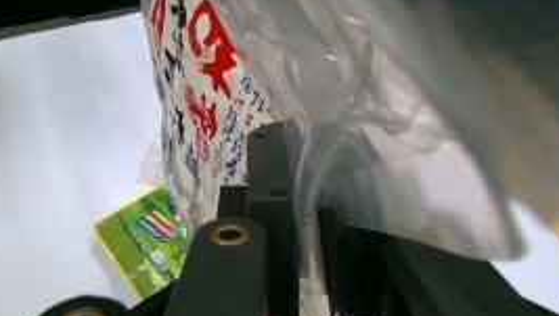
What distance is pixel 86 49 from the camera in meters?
0.521

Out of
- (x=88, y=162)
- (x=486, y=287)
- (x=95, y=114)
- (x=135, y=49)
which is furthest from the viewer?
(x=135, y=49)

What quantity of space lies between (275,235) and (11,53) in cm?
54.5

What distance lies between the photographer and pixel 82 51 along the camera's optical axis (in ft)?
1.703

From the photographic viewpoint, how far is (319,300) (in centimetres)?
8.6

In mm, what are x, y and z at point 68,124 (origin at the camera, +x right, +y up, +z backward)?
(-217, 35, -457)

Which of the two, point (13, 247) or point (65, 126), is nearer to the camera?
point (13, 247)

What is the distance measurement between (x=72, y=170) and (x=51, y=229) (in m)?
0.061

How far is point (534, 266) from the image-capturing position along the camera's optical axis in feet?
1.351

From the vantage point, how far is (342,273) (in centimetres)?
7.8

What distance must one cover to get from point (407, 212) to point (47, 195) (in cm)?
40.8

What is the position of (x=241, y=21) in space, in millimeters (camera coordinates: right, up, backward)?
(-9, 33, -109)

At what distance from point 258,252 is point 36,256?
37.4cm

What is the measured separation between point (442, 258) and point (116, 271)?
35.5 cm

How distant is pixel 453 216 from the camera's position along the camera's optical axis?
0.070m

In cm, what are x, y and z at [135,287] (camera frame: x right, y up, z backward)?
(-11.0, -9.8, -34.9)

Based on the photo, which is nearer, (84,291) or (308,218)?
(308,218)

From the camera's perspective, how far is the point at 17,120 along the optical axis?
45.3cm

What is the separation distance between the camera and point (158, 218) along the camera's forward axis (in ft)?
1.256

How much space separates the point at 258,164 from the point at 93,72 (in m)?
0.473

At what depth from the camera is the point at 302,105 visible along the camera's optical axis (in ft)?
0.297

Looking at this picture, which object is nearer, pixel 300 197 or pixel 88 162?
pixel 300 197

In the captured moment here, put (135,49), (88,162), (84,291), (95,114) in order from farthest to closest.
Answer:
(135,49)
(95,114)
(88,162)
(84,291)
